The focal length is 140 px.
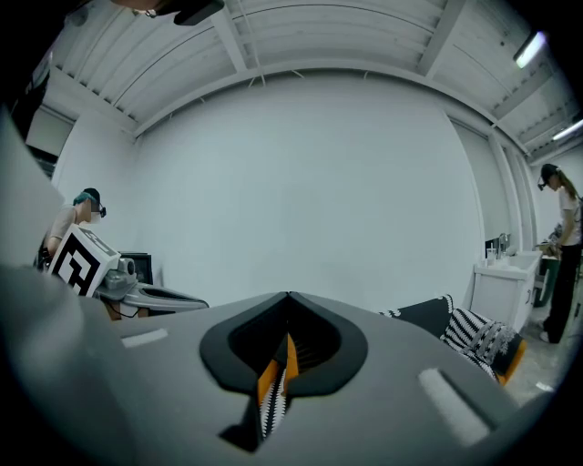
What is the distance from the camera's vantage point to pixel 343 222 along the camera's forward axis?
79.4 centimetres

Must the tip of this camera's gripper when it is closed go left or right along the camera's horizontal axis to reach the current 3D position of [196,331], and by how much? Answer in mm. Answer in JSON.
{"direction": "left", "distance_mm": 41}

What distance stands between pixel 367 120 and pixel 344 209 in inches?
31.10

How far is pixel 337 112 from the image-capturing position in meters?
0.87

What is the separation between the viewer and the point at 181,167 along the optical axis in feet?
3.36

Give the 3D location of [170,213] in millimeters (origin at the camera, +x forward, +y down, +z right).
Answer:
(990, -151, -1073)

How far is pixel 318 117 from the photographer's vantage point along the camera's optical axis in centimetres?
88.4

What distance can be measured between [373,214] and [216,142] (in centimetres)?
135.0

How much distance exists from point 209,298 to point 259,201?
788 millimetres

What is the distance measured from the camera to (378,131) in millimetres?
812

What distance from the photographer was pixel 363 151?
815mm

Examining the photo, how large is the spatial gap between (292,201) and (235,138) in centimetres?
75.0

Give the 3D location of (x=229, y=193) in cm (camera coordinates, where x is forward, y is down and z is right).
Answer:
(91.6, -26.4, -44.5)

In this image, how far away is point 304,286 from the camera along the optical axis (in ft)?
2.59

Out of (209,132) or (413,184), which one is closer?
(413,184)

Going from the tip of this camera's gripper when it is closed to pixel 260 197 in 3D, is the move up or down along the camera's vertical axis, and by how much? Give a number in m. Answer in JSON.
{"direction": "up", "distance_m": 0.273}

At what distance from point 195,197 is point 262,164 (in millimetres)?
607

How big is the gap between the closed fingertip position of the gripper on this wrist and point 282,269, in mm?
736

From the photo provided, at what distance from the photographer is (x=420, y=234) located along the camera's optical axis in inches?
28.14

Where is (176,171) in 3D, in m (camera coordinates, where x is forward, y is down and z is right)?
(1.030, -0.564, -1.102)

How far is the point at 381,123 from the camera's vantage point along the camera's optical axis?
0.81 meters

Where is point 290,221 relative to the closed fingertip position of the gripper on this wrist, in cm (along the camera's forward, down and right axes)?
(73.1, -10.7, -0.2)

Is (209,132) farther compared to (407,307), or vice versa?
(209,132)

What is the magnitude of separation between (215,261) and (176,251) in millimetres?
432
